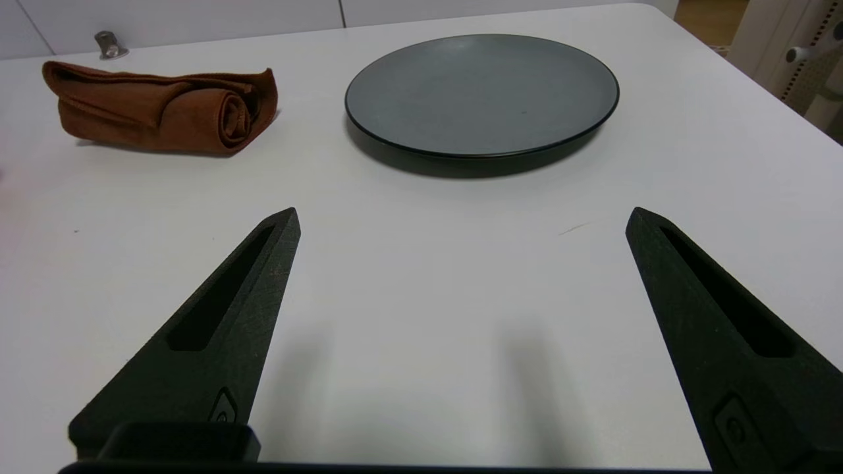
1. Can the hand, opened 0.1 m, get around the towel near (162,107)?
Yes.
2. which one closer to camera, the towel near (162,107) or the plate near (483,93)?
The towel is nearer the lens.
